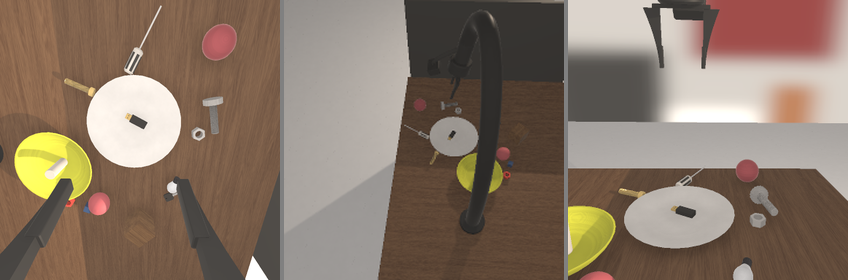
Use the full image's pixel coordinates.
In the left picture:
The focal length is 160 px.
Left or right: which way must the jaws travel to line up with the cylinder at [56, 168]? Going by the photo, left.
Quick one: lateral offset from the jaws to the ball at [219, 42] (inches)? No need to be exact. Best guess: 6 in right.
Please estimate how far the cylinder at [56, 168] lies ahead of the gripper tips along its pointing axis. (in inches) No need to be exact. 8 in ahead.
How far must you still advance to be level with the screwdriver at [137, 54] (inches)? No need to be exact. That'd be 11 in.
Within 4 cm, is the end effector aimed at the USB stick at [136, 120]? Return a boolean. False
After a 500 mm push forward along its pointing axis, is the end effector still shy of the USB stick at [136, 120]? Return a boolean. False
